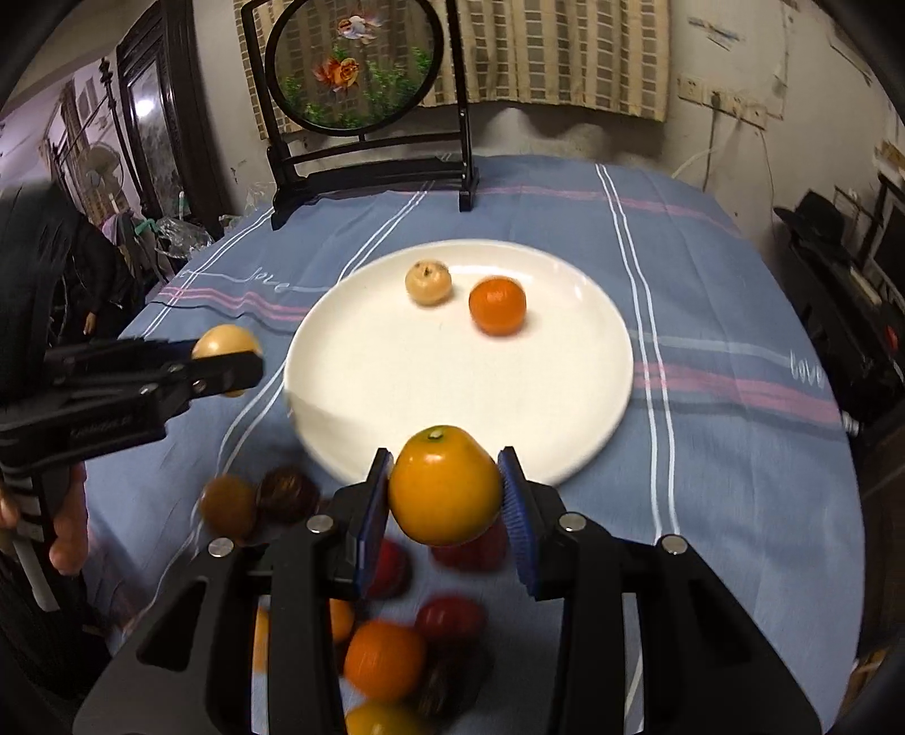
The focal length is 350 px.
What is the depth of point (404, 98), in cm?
40.5
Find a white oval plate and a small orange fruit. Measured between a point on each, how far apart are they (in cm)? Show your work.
White oval plate: pixel (378, 368), depth ≈ 26.8 cm
Small orange fruit: pixel (498, 305), depth ≈ 25.3 cm
Gap across the image ≈ 10.3 cm
Depth gap = 26.8 − 25.3 = 1.5 cm
Distance = √(gap across the image² + depth gap²) = √(10.3² + 1.5²) = 10.4 cm
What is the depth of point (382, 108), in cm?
42.1
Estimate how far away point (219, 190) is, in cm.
128.9
